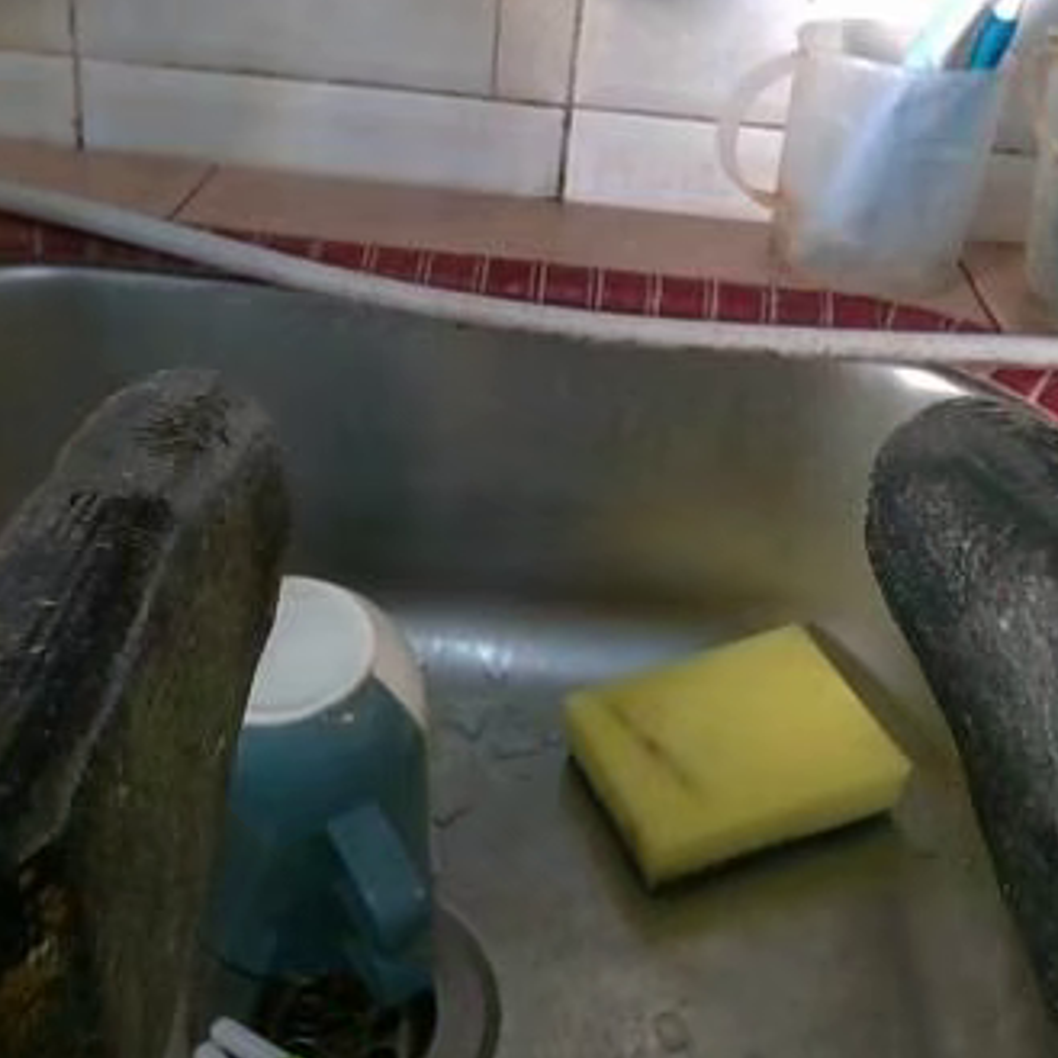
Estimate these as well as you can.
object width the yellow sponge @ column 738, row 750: 10 cm.
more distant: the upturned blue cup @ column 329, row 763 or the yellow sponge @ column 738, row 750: The yellow sponge.
